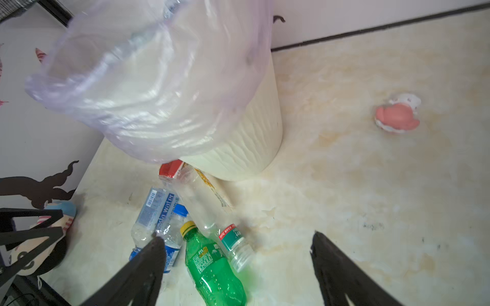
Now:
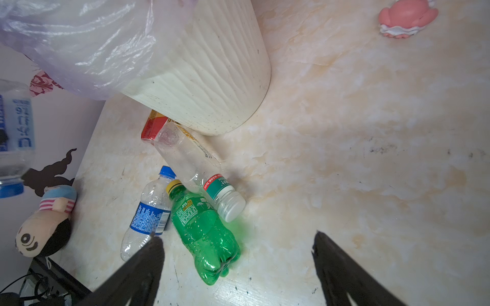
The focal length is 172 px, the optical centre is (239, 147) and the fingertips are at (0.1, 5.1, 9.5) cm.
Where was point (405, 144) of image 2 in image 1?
[391, 226]
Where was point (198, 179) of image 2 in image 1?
[214, 227]
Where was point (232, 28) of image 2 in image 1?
[263, 116]
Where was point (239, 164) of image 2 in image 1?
[249, 213]
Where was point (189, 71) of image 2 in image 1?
[225, 147]
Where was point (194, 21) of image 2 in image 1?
[240, 120]
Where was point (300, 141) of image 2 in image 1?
[305, 203]
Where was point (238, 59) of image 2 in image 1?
[263, 134]
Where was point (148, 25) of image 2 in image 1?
[210, 130]
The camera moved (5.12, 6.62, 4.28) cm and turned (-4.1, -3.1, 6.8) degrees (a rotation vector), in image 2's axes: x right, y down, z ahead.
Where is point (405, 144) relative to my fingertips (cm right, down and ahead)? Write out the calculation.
Same point in image 1: (391, 226)
Lens distortion: small, but non-square pixels can throw off triangulation
Estimated depth ≈ 20.6 cm
Right of the camera ≈ 20.1 cm
Down from the camera ≈ -0.3 cm
Offset = (right, down, depth) - fingertips = (20.1, -0.3, 20.6) - (0.1, 5.1, 9.5) = (20.0, -5.4, 11.1) cm
If I closed now, would that point be between the fingertips? no
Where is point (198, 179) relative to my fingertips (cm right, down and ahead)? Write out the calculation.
Same point in image 1: (214, 227)
Lens distortion: small
Without the rotation = (214, 227) rotated by (4.1, 3.1, -6.8) degrees = (233, 214)
Shift in x = 233 - 198 = 35 px
Pixels from centre = 233 - 239 = -6 px
Depth = (focal length * move right - pixels from centre * move ahead) / shift = (172 * 5.12 - (-6) * 4.28) / 35 = (880.64 - (-25.68)) / 35 = 906.32 / 35 = 25.9 cm
Right of the camera ≈ -6.1 cm
Down from the camera ≈ 4.4 cm
Offset = (right, down, depth) - fingertips = (-6.1, 4.4, 25.9) - (0.1, 5.1, 9.5) = (-6.2, -0.7, 16.4) cm
If I closed now, would that point be between the fingertips? no
